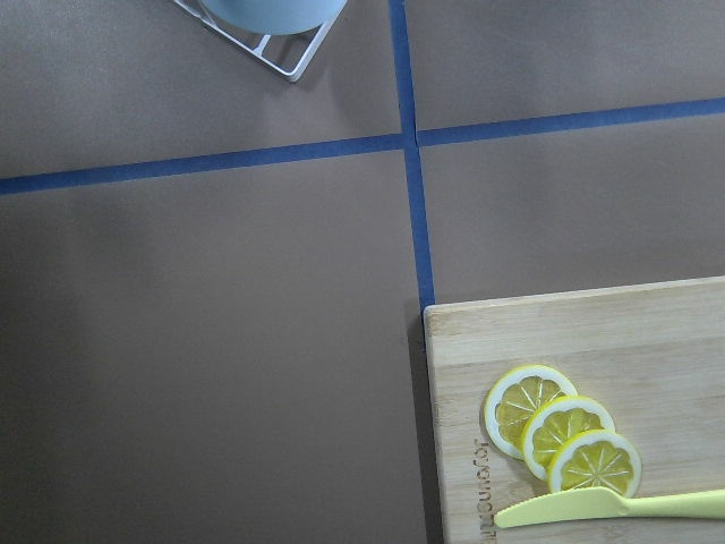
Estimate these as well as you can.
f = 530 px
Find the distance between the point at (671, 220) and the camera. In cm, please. ~33.6 centimeters
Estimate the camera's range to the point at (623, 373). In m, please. ~0.327 meters
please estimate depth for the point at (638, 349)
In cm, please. ~32.6 centimeters
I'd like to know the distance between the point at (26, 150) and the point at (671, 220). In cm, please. ~41.4 centimeters
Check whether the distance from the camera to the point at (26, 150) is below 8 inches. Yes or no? no
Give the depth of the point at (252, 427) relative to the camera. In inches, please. ~13.5 inches
